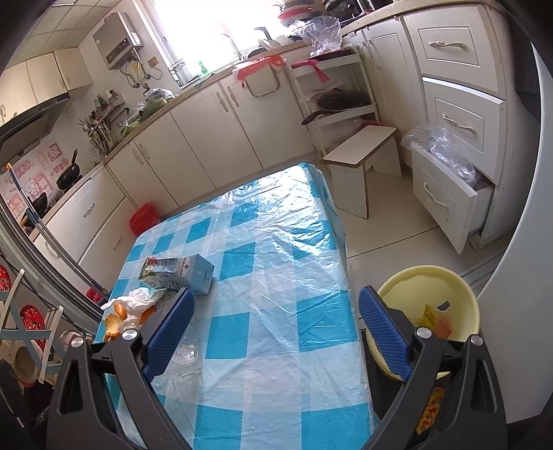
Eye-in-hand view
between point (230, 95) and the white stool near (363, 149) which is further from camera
point (230, 95)
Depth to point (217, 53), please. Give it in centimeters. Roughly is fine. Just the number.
119
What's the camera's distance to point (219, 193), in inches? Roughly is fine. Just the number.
57
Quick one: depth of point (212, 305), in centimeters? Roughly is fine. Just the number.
25
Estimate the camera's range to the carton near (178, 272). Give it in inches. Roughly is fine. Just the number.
10
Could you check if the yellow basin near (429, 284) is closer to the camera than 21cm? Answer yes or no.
No.
